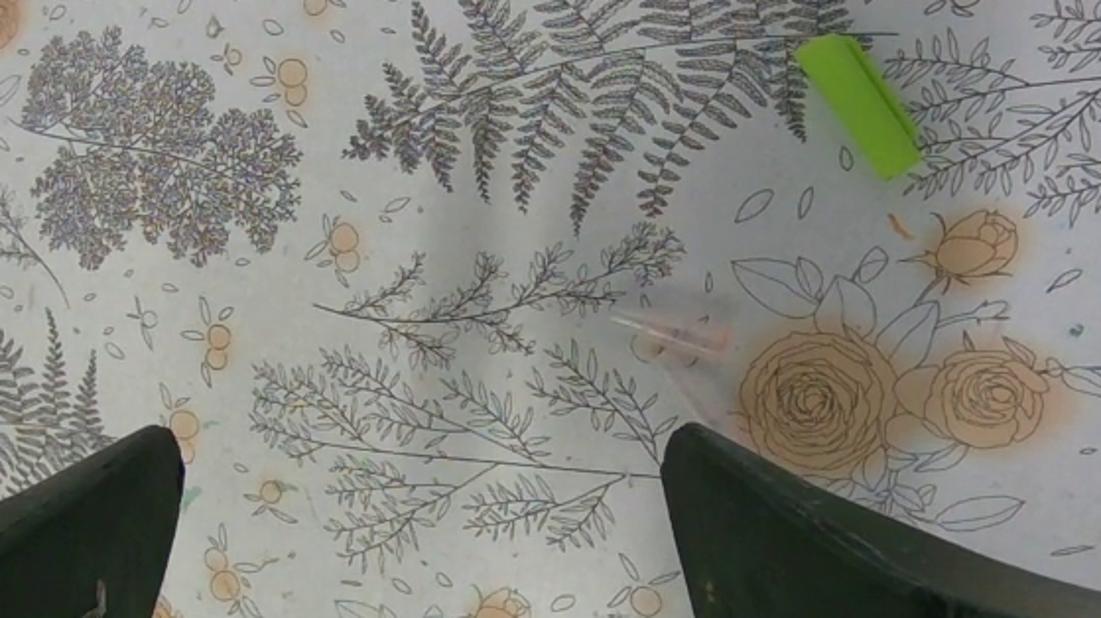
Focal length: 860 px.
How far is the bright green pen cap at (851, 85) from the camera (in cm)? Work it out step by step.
Real size ≈ 4.3 cm
Edge pixels: (817, 35), (910, 172)
Size in the image = √((910 - 817)² + (172 - 35)²) = 166 px
Distance = focal length × real size / size in the image = 860 × 4.3 / 166 = 22.3 cm
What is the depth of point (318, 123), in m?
0.288
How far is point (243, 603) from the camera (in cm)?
31.0
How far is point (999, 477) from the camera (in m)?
0.221
